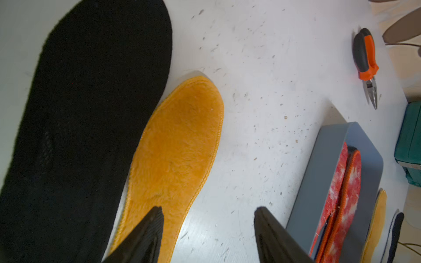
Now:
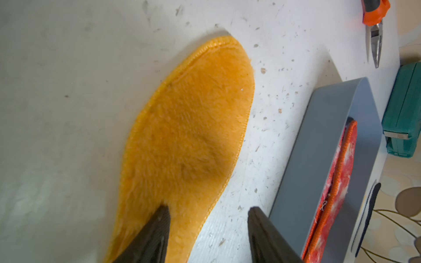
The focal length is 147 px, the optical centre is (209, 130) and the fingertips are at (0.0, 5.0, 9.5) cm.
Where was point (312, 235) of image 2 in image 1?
[327, 241]
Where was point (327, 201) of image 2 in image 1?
[335, 210]
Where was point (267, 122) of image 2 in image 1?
[288, 148]
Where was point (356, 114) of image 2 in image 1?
[357, 146]
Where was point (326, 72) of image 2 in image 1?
[330, 114]
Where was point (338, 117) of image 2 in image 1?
[334, 148]
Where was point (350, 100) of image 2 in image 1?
[343, 138]
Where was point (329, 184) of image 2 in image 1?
[337, 197]
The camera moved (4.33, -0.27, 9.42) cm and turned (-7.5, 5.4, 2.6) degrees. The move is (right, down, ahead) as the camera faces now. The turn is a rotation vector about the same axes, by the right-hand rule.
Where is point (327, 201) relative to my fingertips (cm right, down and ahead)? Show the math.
Same point in image 1: (335, 210)
Lens distortion: small, but non-square pixels can throw off triangulation
Depth ≈ 21.5 cm
Right of the camera ≈ 17.2 cm
Down from the camera ≈ 9.7 cm
Offset = (right, down, depth) − fingertips = (17.2, 9.7, 21.5) − (0.0, 5.0, 9.5) = (17.2, 4.7, 12.0) cm
Would closing now pinch that exact spot? no
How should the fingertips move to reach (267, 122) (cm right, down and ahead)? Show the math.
Same point in image 1: (288, 148)
Lens distortion: small
Corrected for the turn = (288, 148) rotated by (7.5, -5.4, -2.6) degrees = (271, 125)
Disparity in x = 271 − 267 = 4 px, too small to triangulate
Depth ≈ 14.3 cm
Right of the camera = (x − centre x) × depth ÷ focal length = (267 − 209) × 14.3 ÷ 147 = 5.6 cm
Down from the camera = (y − centre y) × depth ÷ focal length = (122 − 130) × 14.3 ÷ 147 = -0.8 cm
Offset = (right, down, depth) − fingertips = (5.6, -0.8, 14.3) − (0.0, 5.0, 9.5) = (5.6, -5.8, 4.8) cm
Would closing now pinch that exact spot? no
